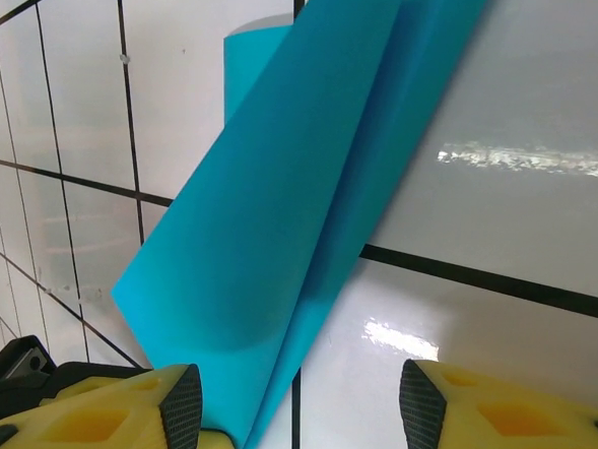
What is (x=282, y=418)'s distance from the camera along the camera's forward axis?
0.467 feet

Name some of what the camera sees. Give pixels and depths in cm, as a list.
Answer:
- paper [273, 220]: 9.4 cm

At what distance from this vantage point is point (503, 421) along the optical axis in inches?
2.74

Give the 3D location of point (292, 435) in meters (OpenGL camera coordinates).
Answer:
(-0.002, -0.075, -0.141)

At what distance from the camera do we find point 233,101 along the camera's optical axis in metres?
0.125

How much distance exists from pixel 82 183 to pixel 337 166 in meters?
0.193

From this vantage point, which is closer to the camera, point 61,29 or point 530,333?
point 530,333

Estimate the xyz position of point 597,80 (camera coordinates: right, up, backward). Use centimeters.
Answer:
(5.0, 2.4, -6.9)

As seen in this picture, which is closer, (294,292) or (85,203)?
(294,292)

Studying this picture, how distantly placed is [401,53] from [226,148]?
4.1 centimetres

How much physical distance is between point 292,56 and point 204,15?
0.073 m

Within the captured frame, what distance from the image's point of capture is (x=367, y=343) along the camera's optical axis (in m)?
0.111

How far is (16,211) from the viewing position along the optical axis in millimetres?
340

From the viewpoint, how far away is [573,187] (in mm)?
73

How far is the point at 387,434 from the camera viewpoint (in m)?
0.112

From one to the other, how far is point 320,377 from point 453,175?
0.075 m

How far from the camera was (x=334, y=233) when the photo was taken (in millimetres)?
100

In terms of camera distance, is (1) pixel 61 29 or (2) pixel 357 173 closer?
(2) pixel 357 173
